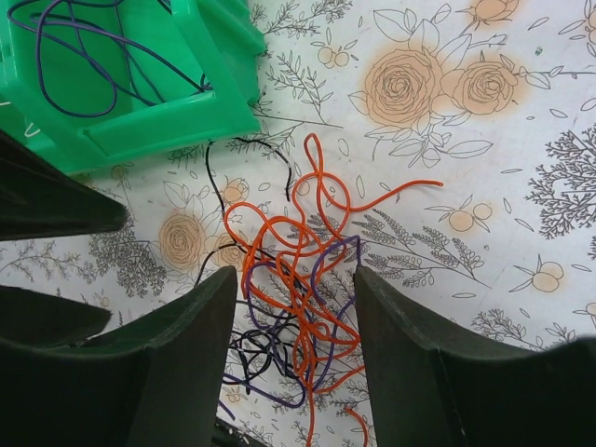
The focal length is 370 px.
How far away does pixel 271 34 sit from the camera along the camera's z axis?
0.728ft

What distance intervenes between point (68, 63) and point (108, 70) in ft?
0.101

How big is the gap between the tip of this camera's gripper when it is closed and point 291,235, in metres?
0.075

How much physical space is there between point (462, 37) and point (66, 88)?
22.0 centimetres

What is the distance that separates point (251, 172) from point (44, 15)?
12.7cm

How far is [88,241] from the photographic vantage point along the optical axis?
29.1 cm

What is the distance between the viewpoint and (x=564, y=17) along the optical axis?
166 millimetres

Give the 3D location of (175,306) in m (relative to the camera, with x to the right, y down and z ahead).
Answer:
(-0.033, 0.021, 0.099)

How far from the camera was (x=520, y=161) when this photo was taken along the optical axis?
0.576ft

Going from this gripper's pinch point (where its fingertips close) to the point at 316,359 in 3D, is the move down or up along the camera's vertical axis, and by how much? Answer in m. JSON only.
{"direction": "down", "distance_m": 0.058}

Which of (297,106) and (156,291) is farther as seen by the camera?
(156,291)

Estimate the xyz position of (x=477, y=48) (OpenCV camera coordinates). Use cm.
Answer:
(8.9, -8.9, 18.0)

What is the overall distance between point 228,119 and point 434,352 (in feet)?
0.537

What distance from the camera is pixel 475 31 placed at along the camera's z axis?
180 mm

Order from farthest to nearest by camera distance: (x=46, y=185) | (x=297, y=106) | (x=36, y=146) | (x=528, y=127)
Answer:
(x=36, y=146), (x=297, y=106), (x=528, y=127), (x=46, y=185)

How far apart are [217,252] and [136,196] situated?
0.081m

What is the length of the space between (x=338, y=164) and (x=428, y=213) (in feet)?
0.187

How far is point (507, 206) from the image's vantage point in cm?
17.8

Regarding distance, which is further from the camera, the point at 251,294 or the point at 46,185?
the point at 251,294

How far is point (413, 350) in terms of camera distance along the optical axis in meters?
0.074

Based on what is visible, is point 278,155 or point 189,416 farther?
point 278,155

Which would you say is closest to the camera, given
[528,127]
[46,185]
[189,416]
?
[189,416]

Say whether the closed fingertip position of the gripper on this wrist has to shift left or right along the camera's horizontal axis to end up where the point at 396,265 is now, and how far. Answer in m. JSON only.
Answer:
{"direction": "right", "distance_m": 0.055}

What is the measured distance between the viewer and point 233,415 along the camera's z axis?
0.807 feet

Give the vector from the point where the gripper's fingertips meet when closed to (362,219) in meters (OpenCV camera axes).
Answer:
(0.038, -0.024, 0.057)

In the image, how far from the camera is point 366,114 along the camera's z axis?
203mm

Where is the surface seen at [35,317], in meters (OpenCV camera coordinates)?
(-0.135, 0.046, 0.185)
